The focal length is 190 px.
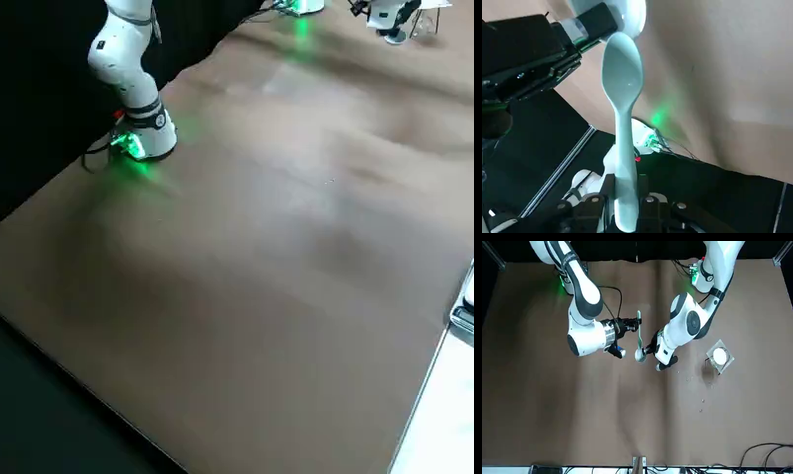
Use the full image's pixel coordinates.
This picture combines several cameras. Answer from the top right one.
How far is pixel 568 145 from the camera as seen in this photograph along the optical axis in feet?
4.779

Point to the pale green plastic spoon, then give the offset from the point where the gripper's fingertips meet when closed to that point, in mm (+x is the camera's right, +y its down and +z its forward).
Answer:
(623,82), offset (-5, -86, 17)

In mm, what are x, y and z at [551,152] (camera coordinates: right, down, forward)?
(-642, 263, 1392)

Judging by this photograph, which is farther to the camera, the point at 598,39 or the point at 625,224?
the point at 598,39

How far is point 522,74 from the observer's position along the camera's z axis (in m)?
0.203

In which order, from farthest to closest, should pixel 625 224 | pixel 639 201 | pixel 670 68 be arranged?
pixel 670 68
pixel 625 224
pixel 639 201

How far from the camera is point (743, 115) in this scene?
1.508ft

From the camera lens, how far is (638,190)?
122 millimetres

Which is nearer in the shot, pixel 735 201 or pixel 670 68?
pixel 670 68

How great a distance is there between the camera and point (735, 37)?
0.326 m

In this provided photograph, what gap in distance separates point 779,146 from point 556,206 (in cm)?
55.0

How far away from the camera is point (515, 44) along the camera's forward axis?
6.78 inches

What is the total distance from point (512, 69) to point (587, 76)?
57.1cm

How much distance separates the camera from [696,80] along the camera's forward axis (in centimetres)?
44.7

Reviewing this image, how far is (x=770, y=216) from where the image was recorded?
580mm

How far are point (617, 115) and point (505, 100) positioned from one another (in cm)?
12.6

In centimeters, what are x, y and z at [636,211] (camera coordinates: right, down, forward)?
(-0.1, 7.3, 14.5)

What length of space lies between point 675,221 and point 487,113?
20.5 centimetres
